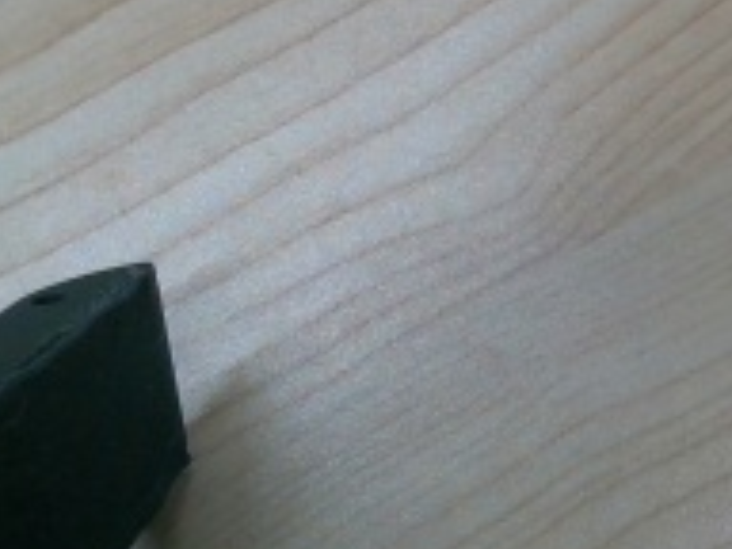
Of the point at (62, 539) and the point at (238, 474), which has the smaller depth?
the point at (62, 539)
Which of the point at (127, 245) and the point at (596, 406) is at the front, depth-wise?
the point at (596, 406)
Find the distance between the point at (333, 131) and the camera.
~13 centimeters
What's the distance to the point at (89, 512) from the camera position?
~8 centimeters
